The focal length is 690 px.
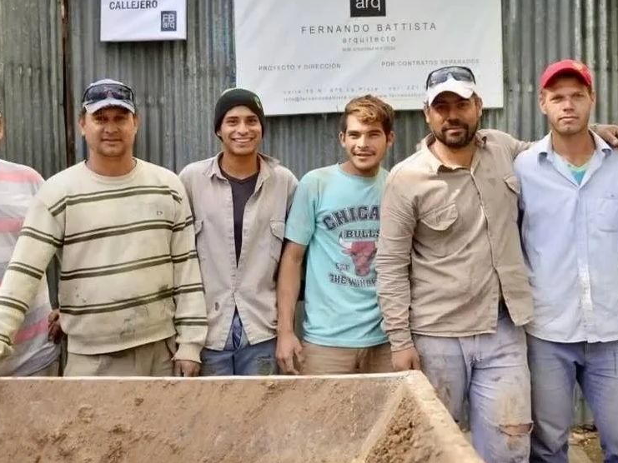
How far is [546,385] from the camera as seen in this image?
2.95 m

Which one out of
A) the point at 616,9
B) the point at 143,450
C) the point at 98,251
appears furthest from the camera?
the point at 616,9

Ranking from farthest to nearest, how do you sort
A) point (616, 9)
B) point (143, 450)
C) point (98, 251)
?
point (616, 9)
point (98, 251)
point (143, 450)

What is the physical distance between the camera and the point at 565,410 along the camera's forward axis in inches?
116

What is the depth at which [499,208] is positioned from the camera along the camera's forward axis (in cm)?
288

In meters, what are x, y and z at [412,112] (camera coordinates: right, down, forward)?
(0.68, -0.79, 4.54)

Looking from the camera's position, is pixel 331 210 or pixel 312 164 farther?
pixel 312 164

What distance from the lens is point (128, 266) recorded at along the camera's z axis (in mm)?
2869

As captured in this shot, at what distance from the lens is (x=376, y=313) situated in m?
3.10

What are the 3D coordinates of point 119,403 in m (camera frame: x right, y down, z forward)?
(-0.62, 0.57, 2.30)

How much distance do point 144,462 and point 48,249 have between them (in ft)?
3.24

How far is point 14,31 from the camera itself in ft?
14.8

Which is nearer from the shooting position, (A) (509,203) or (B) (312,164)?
(A) (509,203)

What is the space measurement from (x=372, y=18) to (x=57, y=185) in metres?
2.41

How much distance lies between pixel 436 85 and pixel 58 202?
5.37ft

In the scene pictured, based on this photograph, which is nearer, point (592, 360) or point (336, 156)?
point (592, 360)

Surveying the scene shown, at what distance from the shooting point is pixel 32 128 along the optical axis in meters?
4.54

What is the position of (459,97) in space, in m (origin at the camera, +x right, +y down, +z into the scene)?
(0.64, -0.57, 2.91)

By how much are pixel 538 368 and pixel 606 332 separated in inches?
12.8

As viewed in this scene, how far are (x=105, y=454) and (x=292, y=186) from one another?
5.00 feet

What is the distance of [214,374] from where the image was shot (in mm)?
3135

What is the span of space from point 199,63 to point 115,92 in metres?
1.69

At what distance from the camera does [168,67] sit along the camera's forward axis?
4586 mm
